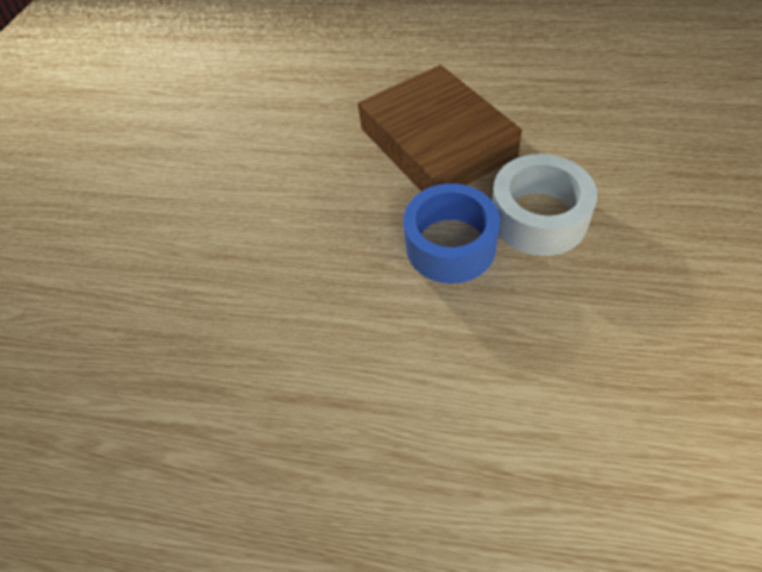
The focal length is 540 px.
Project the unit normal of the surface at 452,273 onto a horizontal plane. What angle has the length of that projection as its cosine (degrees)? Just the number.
0

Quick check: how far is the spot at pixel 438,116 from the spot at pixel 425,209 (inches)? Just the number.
6

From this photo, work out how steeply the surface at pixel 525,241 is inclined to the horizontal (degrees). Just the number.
90

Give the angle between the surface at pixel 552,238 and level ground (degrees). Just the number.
90

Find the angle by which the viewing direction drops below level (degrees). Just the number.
57

